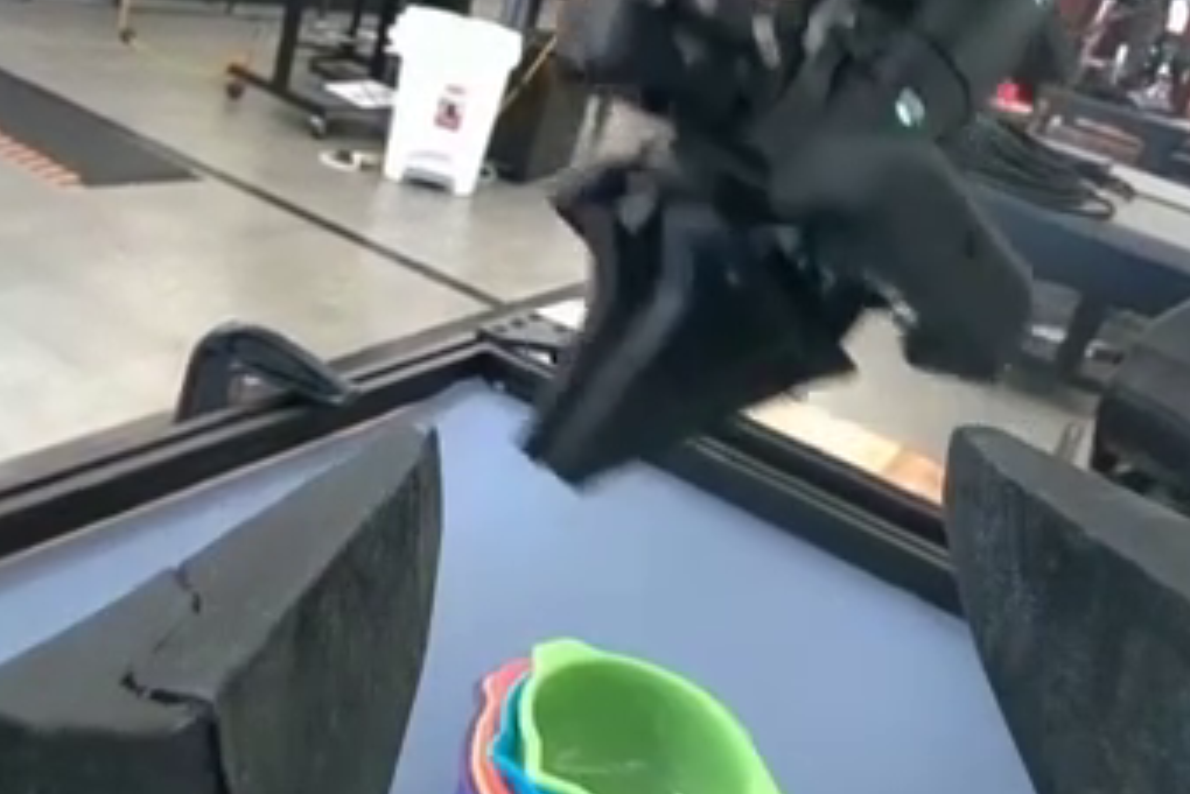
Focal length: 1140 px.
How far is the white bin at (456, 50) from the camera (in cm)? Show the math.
Physical size ≈ 59.4 cm
Edges: (427, 180), (461, 19)
Size in the image = √((461 − 427)² + (180 − 19)²) = 165 px
Distance from the camera = focal length × physical size / size in the image = 1140 × 59.4 / 165 = 410.4 cm
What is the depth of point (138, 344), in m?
2.454
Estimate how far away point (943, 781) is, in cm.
41.8
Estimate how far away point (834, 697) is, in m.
0.450
